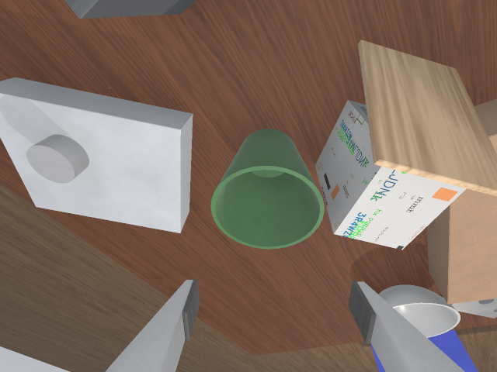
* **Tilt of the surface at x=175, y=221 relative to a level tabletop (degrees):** 0
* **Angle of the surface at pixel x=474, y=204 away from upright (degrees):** 90
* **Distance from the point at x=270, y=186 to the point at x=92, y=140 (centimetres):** 16.8
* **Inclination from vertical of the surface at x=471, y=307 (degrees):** 90
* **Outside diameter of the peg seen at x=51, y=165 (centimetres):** 3.8
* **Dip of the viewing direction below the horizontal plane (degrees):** 53
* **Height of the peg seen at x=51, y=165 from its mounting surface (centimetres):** 2.0
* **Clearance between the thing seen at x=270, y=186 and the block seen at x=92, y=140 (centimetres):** 4.4
